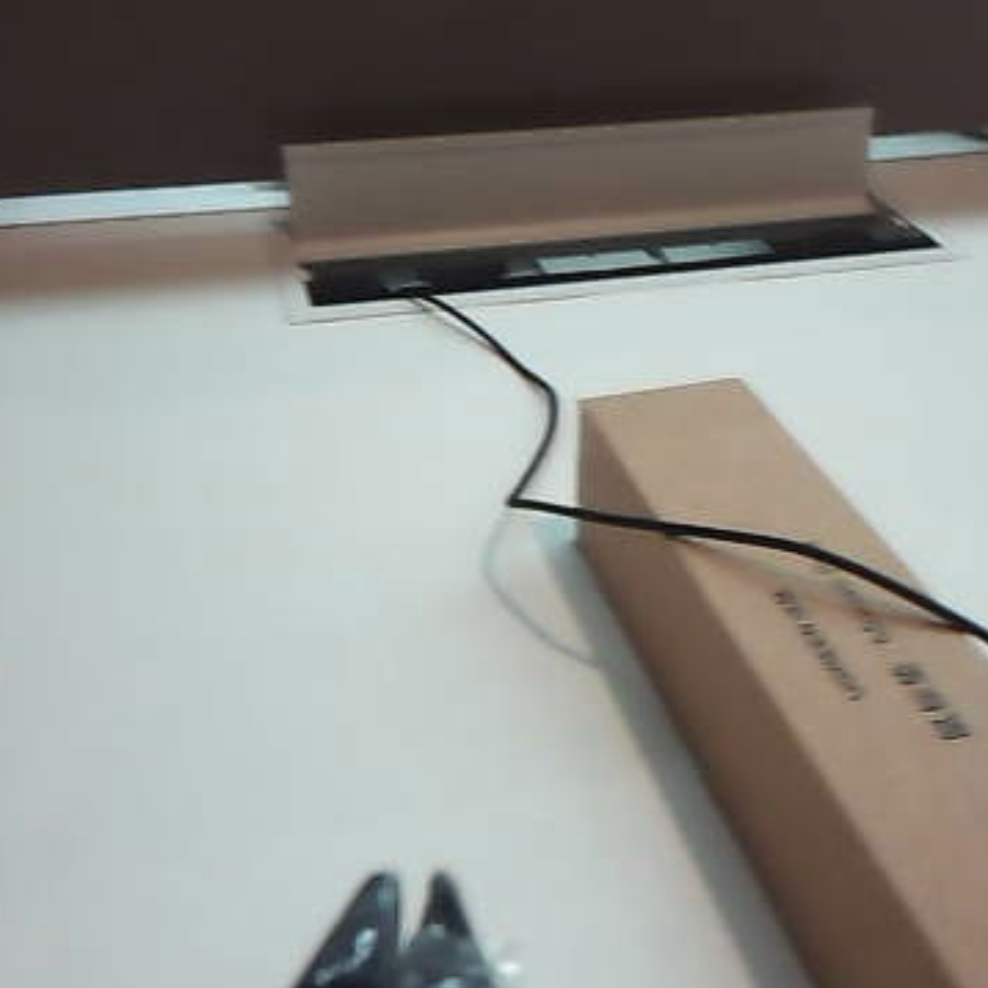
What is the distance between the raised lid @ (580, 197) and the box @ (870, 749), measured point to point in mm? No need to be exact. Leave out the unit.
515
For the raised lid @ (580, 197) and the box @ (870, 749), which is farther from the camera?
raised lid
Find the true width of the raised lid @ (580, 197). Report lengths in mm. No need to be exact. Leave out the unit.
66
What size is the raised lid @ (580, 197) along its longest edge in mm? No need to be exact. Leave out the unit.
371
